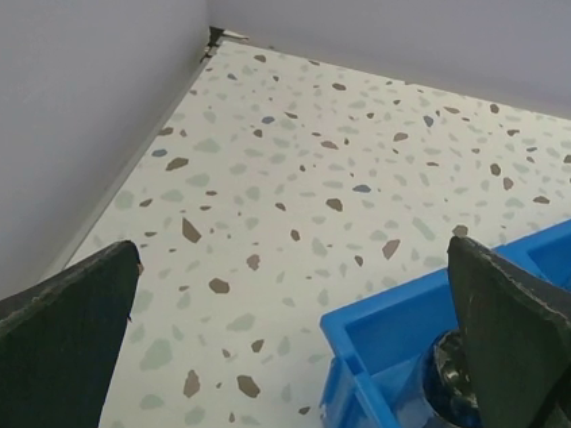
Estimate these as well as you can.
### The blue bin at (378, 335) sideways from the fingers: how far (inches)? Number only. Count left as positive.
-1.8

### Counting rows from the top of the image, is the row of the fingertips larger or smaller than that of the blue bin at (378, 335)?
smaller

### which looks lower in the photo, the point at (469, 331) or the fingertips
the point at (469, 331)

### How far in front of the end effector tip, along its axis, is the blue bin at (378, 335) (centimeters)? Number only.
7.0

